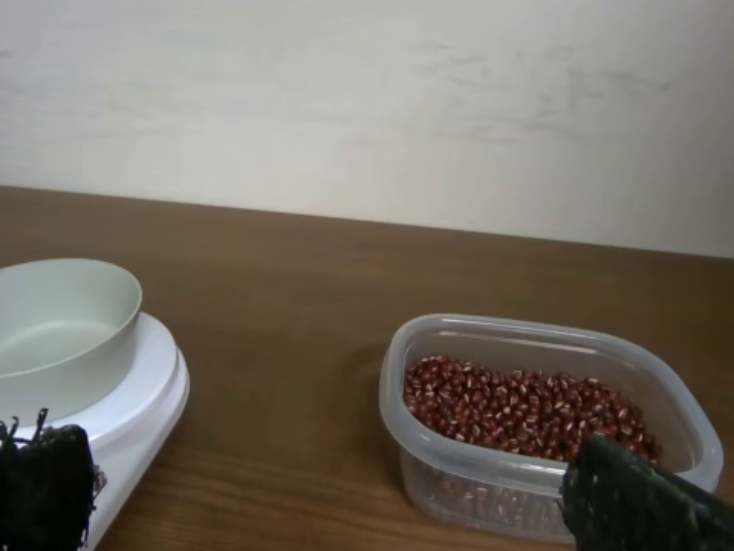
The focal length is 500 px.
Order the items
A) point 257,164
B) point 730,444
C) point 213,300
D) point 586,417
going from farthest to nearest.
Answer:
point 257,164, point 213,300, point 730,444, point 586,417

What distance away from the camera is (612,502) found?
82mm

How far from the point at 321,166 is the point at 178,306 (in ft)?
0.858

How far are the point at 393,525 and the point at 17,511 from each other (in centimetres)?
23.5

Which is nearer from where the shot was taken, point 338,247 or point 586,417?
point 586,417

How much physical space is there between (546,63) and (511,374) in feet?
1.205

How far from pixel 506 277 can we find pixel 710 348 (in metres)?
0.182

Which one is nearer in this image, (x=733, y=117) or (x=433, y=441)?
(x=433, y=441)

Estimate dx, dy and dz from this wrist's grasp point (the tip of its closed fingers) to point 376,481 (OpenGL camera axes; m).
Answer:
(0.012, -0.087, -0.199)

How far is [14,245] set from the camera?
1.677 feet

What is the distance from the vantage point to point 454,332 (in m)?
0.315

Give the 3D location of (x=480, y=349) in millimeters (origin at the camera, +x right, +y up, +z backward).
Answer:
(71, -47, -318)

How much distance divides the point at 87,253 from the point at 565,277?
0.507m

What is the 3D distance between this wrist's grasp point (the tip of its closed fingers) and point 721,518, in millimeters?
59

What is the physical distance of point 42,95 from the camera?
0.597 metres

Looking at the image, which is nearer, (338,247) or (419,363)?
(419,363)

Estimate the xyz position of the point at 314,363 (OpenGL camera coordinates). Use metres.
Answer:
(-0.041, -0.068, -0.383)

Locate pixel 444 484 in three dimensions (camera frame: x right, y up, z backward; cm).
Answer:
(3.9, -10.6, -25.3)

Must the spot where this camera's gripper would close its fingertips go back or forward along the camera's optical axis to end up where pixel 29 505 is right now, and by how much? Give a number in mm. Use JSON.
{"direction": "back", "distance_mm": 23}

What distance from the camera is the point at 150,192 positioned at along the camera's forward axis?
645 millimetres

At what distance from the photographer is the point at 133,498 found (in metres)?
0.269

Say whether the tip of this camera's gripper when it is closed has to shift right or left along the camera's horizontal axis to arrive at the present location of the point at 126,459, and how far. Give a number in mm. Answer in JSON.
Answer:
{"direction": "left", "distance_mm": 126}

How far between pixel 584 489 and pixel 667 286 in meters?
0.525

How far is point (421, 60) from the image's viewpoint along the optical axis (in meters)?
0.540

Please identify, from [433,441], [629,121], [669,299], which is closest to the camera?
[433,441]

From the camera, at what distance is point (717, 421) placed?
363 mm

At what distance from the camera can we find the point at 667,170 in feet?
1.865
